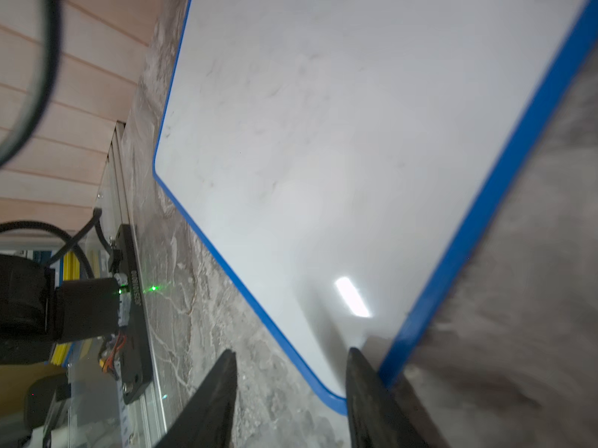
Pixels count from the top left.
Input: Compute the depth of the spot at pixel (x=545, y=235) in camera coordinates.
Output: 69 millimeters
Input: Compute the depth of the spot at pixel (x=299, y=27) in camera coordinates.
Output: 130 millimeters
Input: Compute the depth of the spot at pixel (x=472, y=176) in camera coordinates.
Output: 79 millimeters
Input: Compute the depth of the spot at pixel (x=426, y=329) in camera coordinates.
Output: 86 millimeters
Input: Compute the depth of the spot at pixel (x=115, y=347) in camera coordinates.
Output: 271 millimeters
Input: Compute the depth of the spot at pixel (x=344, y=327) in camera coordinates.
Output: 106 millimeters
